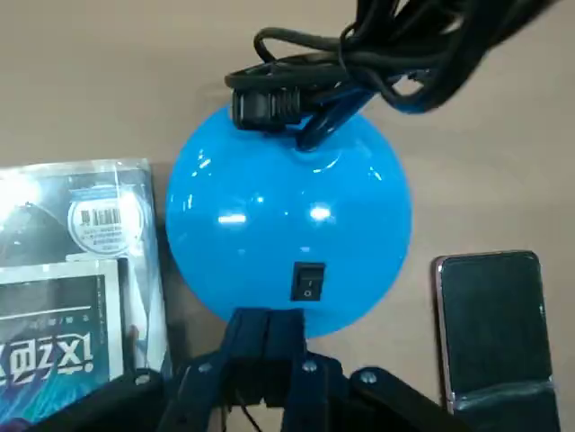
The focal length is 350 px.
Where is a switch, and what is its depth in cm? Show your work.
Pixel: (308, 274)
Opposite edges: (293, 280), (322, 283)
Apparent size = √((322 − 293)² + (283 − 280)²) = 29 px
Actual size ≈ 1.4 cm
Distance from the camera = focal length × actual size / apparent size = 350 × 1.4 / 29 = 16.9 cm
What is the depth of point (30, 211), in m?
0.165
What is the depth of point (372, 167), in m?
0.201
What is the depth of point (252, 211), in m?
0.185
